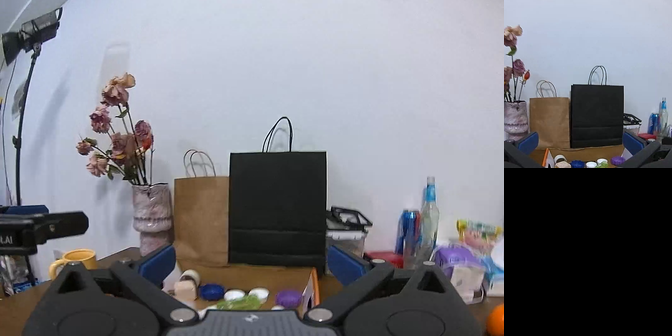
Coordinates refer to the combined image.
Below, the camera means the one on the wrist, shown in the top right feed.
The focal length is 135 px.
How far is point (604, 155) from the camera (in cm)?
52.2
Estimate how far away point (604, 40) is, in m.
0.730
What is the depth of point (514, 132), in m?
0.567
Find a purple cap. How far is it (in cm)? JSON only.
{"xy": [617, 160], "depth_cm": 48.6}
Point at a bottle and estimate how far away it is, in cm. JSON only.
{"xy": [663, 118], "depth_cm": 74.6}
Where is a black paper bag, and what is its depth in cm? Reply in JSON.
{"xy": [597, 116], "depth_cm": 62.8}
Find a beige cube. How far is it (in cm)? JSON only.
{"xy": [562, 165], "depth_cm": 42.6}
